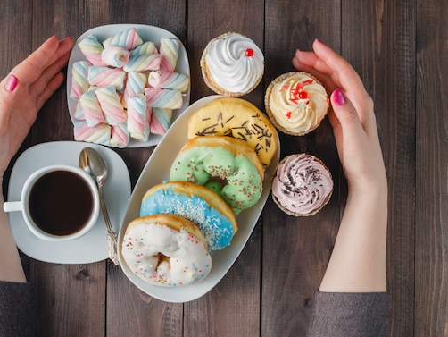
Measured from the camera, the white oval dish at pixel 162,173 is 922 millimetres away.
The range from the camera to the donut at pixel 194,210 is 851 millimetres.
The scene depth at the white saucer at pixel 97,233 is 921 millimetres.
The white oval dish at pixel 162,173 lies at a distance from the donut at pixel 194,210 of about 88 millimetres.
The range from the camera to the metal teaspoon at pixel 100,178 is 911 millimetres.
